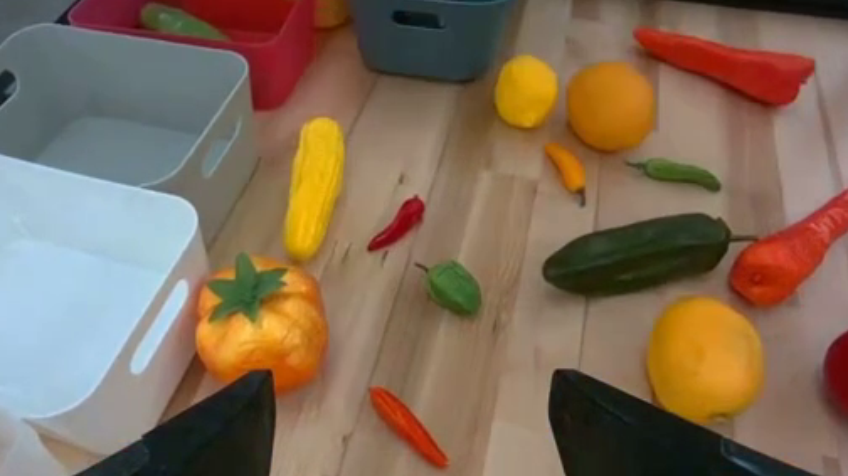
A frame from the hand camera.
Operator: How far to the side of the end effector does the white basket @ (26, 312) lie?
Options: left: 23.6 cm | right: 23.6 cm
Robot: left: 23.6 cm
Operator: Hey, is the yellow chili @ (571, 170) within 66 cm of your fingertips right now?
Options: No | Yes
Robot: Yes
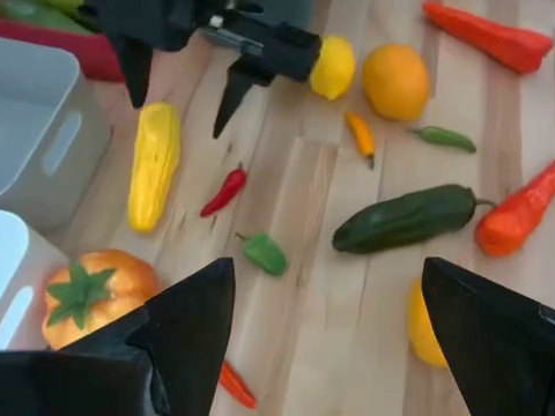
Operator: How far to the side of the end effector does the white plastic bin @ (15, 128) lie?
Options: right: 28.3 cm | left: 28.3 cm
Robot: left: 28.3 cm
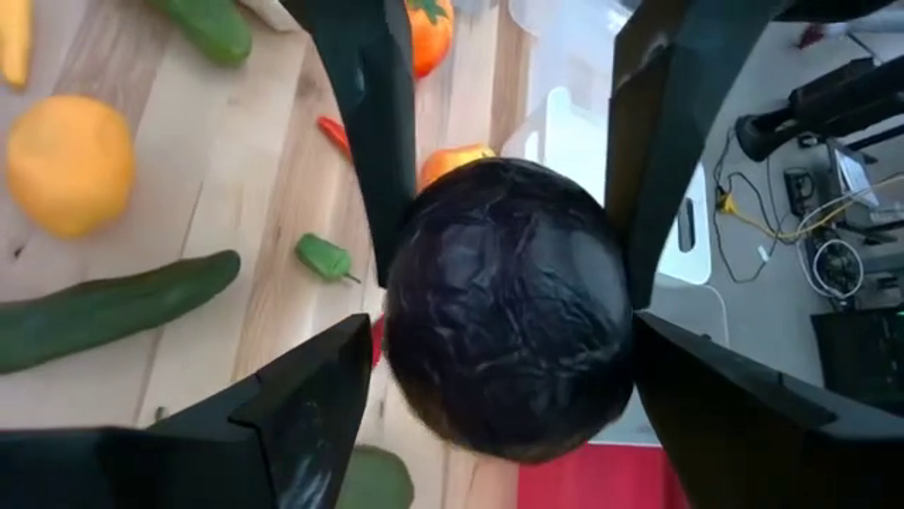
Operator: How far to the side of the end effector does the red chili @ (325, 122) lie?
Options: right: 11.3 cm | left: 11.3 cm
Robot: left: 11.3 cm
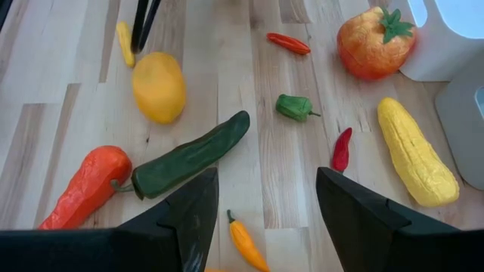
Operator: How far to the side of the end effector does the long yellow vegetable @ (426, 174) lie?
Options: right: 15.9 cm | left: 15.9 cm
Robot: right: 15.9 cm
